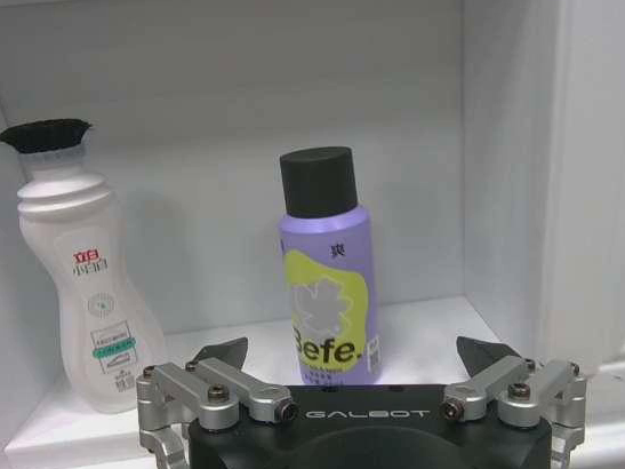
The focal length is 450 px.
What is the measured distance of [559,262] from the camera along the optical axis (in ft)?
0.59

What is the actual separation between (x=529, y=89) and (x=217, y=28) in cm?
16.6

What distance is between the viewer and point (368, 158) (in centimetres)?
27.7

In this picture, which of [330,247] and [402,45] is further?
[402,45]

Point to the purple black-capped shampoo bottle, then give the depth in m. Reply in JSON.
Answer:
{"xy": [330, 268], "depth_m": 0.204}

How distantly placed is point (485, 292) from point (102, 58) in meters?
0.26

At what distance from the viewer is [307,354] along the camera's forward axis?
0.22m

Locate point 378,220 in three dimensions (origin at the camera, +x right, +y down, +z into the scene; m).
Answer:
(0.043, -0.009, 0.290)

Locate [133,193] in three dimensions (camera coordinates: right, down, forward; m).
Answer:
(-0.110, -0.025, 0.279)

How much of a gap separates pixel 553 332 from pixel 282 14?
211 millimetres

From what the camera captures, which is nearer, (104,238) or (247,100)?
(104,238)

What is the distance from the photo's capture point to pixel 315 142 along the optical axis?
0.898 ft

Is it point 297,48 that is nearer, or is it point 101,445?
point 101,445

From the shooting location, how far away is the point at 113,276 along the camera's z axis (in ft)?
0.72

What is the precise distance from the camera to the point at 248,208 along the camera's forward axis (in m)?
0.29

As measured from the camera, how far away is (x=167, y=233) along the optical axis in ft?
0.95

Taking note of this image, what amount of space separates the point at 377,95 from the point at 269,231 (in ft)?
0.35

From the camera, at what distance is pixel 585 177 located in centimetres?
16.7
